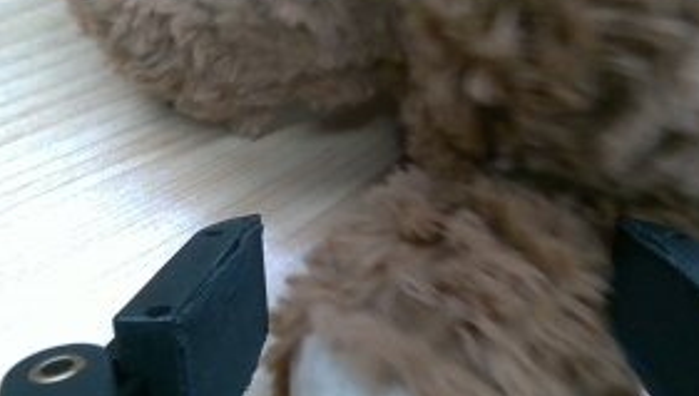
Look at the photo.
The distance between the lens and the spot at 118,227 is 14.1 centimetres.
The distance between the lens and the spot at 205,349 is 7.5 centimetres.
The distance between the lens and the spot at 304,227 is 14.8 centimetres.
The distance between the lens and the spot at 682,270 is 7.2 centimetres.
The distance between the lens and the spot at 565,349 is 7.9 centimetres.
The distance between the lens and the spot at 471,205 is 9.5 centimetres.
Seen from the camera, the spot at 237,257 lies at a depth of 8.8 centimetres.
